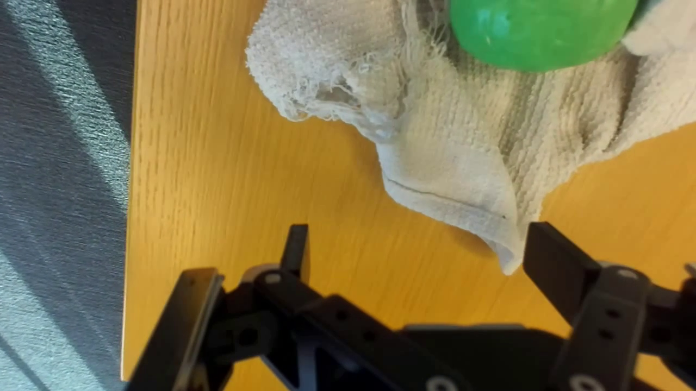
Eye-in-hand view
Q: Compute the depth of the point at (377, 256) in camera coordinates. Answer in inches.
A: Looks like 11.2 inches.
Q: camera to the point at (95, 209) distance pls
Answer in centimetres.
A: The point at (95, 209) sits about 109.2 centimetres away.
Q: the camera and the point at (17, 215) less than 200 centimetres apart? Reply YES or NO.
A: YES
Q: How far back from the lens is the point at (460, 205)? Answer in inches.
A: Approximately 8.7 inches.
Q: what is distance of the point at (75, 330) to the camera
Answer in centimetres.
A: Maybe 131.5 centimetres.
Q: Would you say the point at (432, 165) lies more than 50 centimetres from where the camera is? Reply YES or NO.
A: NO
